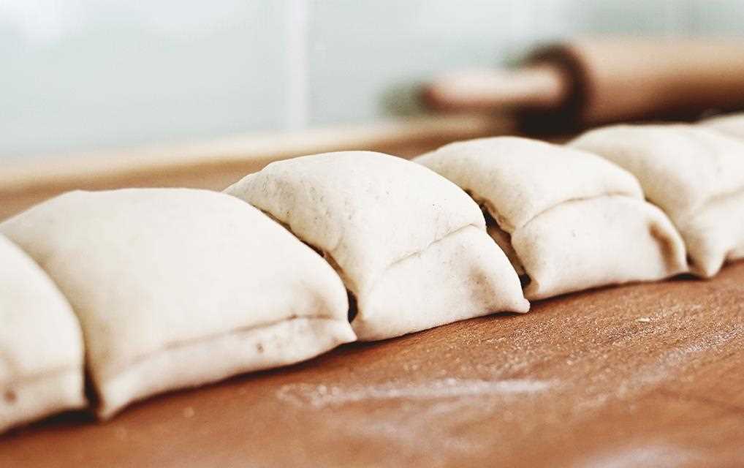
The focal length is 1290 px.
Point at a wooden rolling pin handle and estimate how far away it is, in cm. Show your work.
Position in the image: (499, 88)
Opposite edges: (423, 94), (569, 84)
Span in the image = sqrt((569 - 423)^2 + (94 - 84)^2) = 146 px
Physical span: about 8.3 cm
Depth = focal length * physical span / span in the image = 1290 * 8.3 / 146 = 73.3 cm
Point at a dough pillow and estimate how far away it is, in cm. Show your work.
Position in the image: (390, 238)
Opposite edges: (263, 169), (527, 309)
Span in the image = sqrt((527 - 263)^2 + (309 - 169)^2) = 299 px
Physical span: about 7.9 cm
Depth = focal length * physical span / span in the image = 1290 * 7.9 / 299 = 34.1 cm
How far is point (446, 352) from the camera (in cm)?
32.8
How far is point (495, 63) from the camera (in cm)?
78.2
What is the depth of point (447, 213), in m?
0.349
